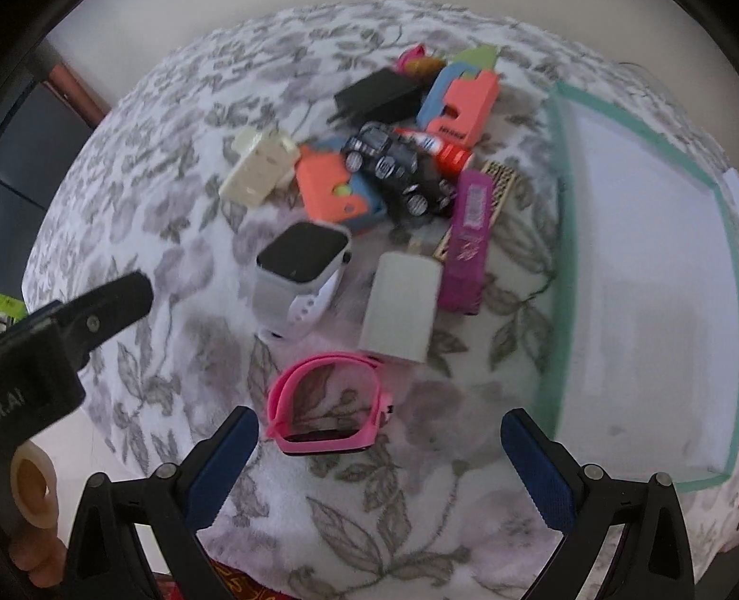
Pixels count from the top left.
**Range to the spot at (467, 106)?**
15.4 cm

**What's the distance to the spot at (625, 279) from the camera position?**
13.6 cm

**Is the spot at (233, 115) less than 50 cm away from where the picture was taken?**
yep

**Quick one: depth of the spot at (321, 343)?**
15.3 cm

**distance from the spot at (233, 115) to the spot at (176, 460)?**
30.0 cm

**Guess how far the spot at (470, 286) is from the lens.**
12.6 cm

